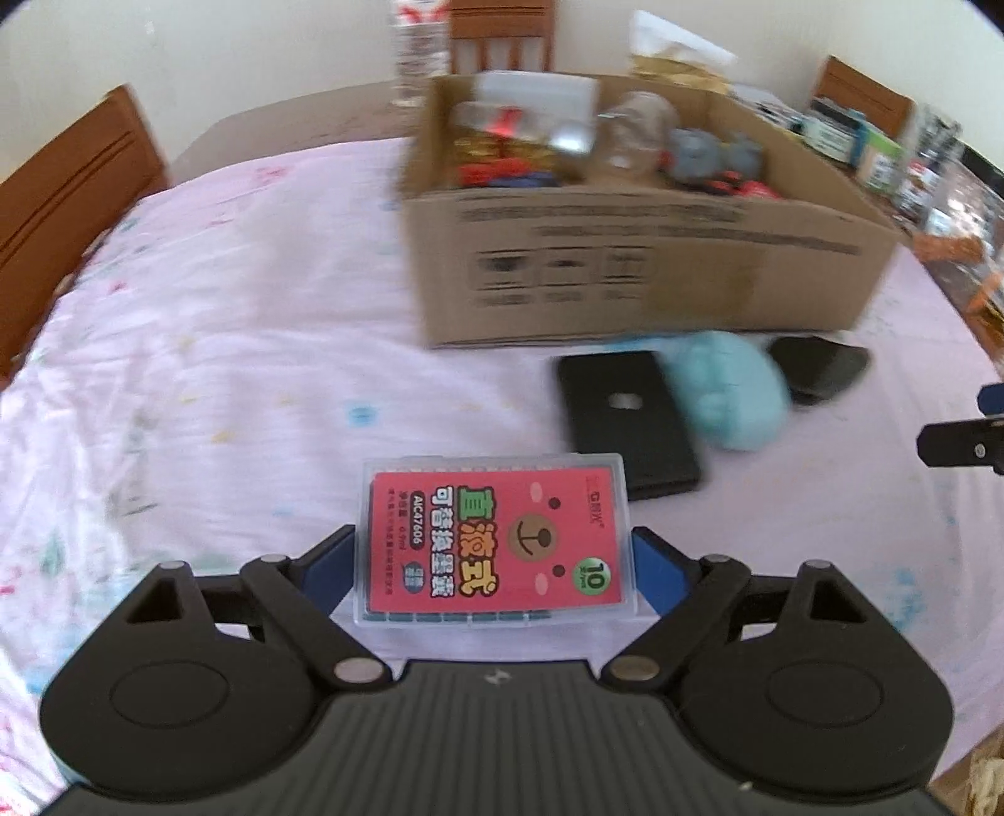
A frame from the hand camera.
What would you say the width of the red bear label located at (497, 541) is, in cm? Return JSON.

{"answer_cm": 4.3}

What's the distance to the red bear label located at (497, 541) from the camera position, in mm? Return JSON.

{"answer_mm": 136}

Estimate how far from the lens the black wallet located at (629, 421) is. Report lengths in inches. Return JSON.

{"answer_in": 6.9}

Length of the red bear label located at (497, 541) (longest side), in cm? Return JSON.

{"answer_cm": 7.5}

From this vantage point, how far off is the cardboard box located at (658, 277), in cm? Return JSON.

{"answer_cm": 18.0}

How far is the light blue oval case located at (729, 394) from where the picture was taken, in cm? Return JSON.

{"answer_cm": 16.6}

